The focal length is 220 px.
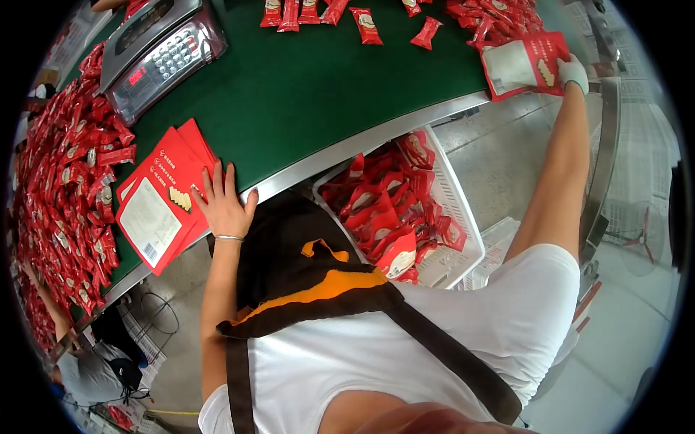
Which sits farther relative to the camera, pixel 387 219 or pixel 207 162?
pixel 387 219

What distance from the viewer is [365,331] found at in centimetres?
19.1

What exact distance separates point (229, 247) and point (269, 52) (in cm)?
42.1

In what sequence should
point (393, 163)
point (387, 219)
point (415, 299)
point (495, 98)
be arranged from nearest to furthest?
point (415, 299) < point (495, 98) < point (387, 219) < point (393, 163)

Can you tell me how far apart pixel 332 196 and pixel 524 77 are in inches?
27.65

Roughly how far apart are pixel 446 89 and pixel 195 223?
716 millimetres

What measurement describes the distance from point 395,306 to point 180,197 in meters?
0.463

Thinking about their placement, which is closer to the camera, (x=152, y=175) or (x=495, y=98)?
(x=152, y=175)

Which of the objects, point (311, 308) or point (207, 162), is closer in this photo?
point (311, 308)

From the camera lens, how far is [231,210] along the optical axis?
15.03 inches

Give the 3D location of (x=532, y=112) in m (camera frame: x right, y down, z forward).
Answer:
(1.550, -0.867, 1.197)

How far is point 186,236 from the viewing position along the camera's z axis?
391 mm

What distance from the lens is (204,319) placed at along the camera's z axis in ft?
1.022

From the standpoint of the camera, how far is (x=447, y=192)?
854 mm

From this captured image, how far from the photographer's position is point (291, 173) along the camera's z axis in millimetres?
426

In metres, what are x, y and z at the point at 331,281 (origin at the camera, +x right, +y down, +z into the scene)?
(-0.019, 0.080, 0.267)

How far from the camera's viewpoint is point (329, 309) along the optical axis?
222 millimetres

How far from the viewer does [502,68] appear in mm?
372

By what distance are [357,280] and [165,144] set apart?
48.1 cm

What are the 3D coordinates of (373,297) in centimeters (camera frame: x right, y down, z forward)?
(2.9, 8.7, 22.9)

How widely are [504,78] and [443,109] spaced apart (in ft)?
0.701

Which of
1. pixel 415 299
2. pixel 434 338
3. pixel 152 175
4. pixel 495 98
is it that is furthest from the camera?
pixel 495 98

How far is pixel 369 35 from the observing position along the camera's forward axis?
1.201ft
